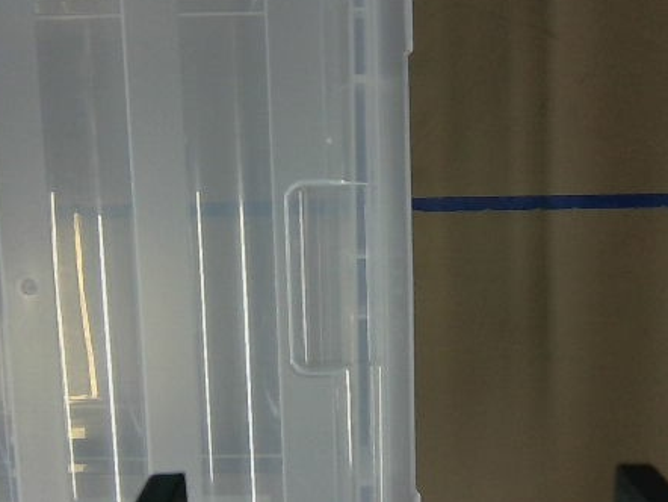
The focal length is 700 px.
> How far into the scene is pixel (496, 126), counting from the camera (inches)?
The depth is 18.7 in.
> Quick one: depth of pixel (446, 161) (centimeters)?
Depth: 47.8 cm.
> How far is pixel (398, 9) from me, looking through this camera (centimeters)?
The camera is 30.0 cm from pixel (398, 9).
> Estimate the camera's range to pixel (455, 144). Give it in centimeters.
That's 47.6 cm.
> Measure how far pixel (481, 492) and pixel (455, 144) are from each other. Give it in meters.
It comes to 0.251 m.
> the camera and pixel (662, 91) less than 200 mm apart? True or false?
false
